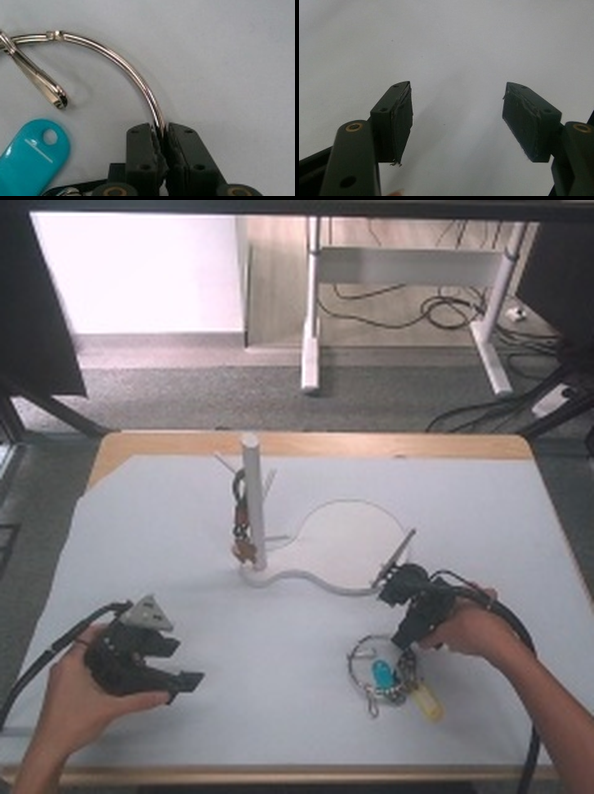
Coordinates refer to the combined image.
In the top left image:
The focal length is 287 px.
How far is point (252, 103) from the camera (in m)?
0.107
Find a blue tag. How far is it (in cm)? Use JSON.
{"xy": [26, 170], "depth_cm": 11.4}
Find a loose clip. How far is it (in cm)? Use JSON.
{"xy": [31, 69], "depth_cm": 10.8}
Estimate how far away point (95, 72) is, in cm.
11.0
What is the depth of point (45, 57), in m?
0.110
